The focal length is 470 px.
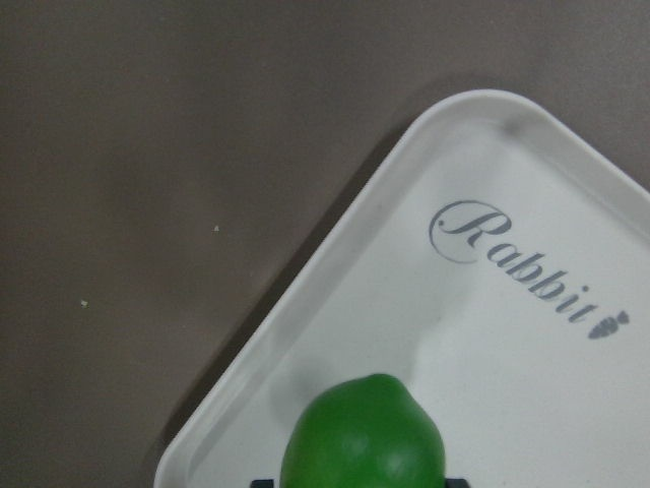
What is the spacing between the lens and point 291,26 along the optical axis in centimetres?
17.9

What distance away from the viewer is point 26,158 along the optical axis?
0.185 meters

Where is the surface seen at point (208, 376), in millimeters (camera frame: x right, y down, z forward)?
(-48, 53, 194)

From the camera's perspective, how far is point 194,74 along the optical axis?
181mm

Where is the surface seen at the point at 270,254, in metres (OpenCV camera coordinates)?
(-0.022, 0.003, 0.188)

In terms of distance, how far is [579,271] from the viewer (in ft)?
0.614

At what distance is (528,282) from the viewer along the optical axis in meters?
0.188

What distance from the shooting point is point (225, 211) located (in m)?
0.187

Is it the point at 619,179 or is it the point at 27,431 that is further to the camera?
the point at 27,431

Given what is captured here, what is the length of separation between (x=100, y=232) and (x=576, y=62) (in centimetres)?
19.6

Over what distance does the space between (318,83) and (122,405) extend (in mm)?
152

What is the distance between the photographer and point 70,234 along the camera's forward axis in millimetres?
188

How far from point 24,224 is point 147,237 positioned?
49mm

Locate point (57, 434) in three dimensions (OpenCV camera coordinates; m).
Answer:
(-0.112, 0.079, 0.197)

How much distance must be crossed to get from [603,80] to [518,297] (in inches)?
3.51

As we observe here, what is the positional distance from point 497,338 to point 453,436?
45 millimetres

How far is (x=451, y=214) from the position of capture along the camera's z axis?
7.29 inches

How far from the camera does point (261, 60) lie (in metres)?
0.180

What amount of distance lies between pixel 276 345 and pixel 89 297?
0.256 ft
